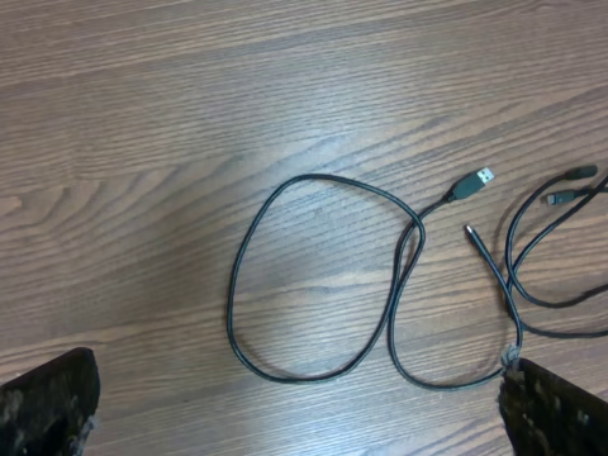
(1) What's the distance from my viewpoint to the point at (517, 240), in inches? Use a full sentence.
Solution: In this image, the depth of the point at (517, 240) is roughly 15.0in.
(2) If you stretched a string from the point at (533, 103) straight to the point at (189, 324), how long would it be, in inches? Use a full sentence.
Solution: From the point at (533, 103) to the point at (189, 324) it is 14.6in.
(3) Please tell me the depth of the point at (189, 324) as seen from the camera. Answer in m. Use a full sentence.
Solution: The point at (189, 324) sits 0.356m from the camera.
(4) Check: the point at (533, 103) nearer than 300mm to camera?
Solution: Nope
